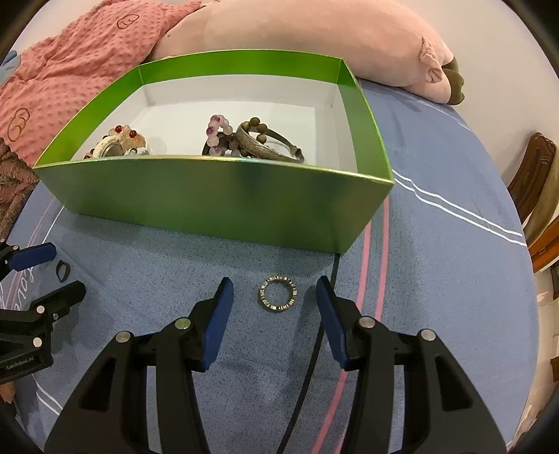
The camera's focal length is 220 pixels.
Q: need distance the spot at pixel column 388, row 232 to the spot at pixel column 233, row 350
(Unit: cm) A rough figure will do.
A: About 14cm.
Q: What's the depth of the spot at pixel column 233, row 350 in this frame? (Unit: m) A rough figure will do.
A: About 0.11m.
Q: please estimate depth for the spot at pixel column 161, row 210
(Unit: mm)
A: About 120mm.
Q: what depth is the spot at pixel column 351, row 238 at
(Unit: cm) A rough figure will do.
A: About 12cm.
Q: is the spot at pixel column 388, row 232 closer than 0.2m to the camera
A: Yes.
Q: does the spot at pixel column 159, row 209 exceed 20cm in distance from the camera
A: No.
